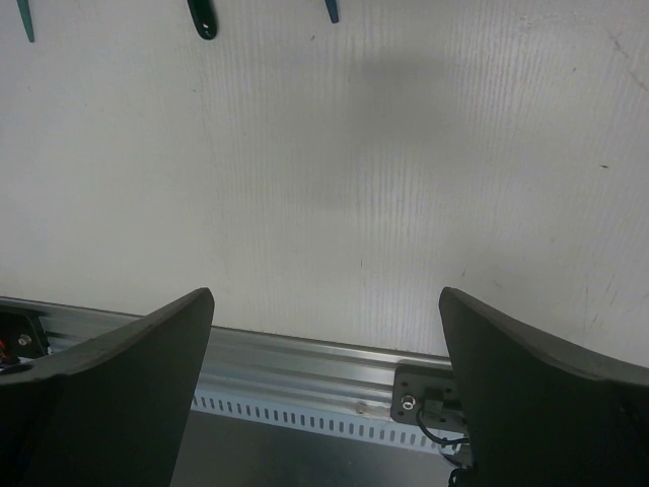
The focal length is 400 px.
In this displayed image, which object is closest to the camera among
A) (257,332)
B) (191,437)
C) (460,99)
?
(460,99)

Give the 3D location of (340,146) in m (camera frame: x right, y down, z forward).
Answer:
(0.011, -0.075, 0.291)

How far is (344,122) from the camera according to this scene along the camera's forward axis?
283mm

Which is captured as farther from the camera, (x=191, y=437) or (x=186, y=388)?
(x=191, y=437)

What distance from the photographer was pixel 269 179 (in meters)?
0.315

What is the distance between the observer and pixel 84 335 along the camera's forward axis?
44.7cm

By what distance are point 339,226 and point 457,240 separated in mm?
93

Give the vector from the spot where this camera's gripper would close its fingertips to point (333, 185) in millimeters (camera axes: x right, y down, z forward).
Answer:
(7, -67, 157)

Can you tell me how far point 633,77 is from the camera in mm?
236

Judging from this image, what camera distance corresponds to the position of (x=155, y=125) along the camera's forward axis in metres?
0.313

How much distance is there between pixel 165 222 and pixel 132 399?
0.943 feet

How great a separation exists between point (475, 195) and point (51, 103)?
0.348m

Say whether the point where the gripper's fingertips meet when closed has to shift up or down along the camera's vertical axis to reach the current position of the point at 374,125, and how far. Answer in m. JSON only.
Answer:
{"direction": "up", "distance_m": 0.105}

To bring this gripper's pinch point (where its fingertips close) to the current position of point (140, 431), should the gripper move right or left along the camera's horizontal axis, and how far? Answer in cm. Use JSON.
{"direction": "left", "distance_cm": 4.3}

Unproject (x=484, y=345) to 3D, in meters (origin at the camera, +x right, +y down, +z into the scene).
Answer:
(0.044, 0.026, 0.108)

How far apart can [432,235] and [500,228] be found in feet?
0.163

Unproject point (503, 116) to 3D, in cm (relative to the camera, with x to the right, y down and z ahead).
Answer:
(11.8, -8.8, 26.0)

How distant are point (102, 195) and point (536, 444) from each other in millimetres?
378

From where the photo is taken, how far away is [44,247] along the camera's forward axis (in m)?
0.400

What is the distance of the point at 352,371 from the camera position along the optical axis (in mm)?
388

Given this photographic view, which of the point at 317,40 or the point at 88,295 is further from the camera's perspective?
the point at 88,295

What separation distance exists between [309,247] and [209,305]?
0.189 meters

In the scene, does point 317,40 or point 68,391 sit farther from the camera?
point 317,40

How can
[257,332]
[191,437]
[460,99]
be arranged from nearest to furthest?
[460,99]
[257,332]
[191,437]

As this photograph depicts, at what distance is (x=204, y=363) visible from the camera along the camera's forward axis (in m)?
0.426

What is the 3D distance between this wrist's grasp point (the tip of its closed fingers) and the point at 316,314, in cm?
22.2

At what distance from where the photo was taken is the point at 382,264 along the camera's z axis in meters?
0.328
